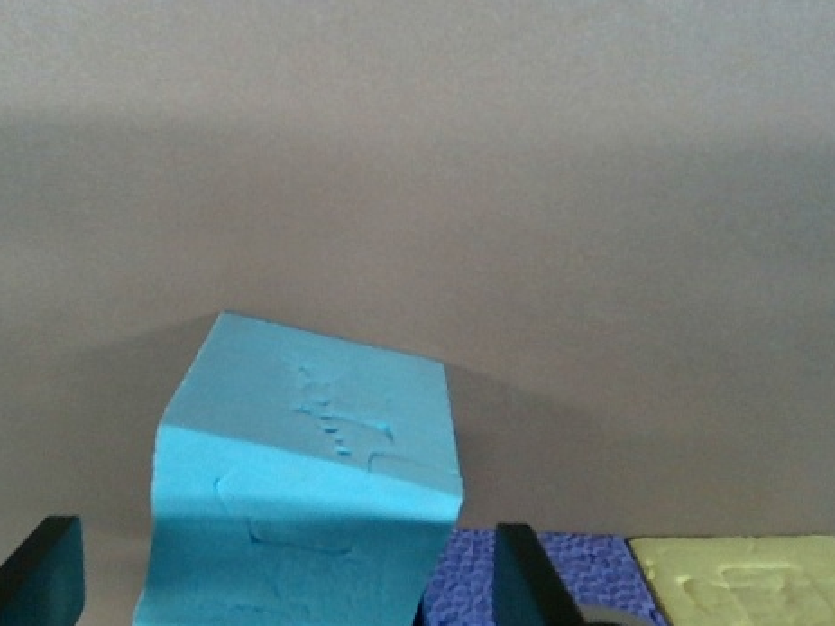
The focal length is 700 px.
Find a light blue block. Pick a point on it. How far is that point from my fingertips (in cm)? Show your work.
Where the fingertips would meet: at (290, 559), depth ≈ 16.4 cm
Light blue block: at (311, 493), depth ≈ 13.5 cm
Ahead = object depth − fingertip depth = 13.5 − 16.4 = -2.9 cm
Right of the fingertips ≈ 0.6 cm
Down from the fingertips ≈ -2.4 cm
Distance = √(ahead² + right² + down²) = √((-2.9)² + 0.6² + (-2.4)²) = 3.8 cm
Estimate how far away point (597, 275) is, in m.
0.176
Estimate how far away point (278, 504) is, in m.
0.136
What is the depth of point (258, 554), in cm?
14.1
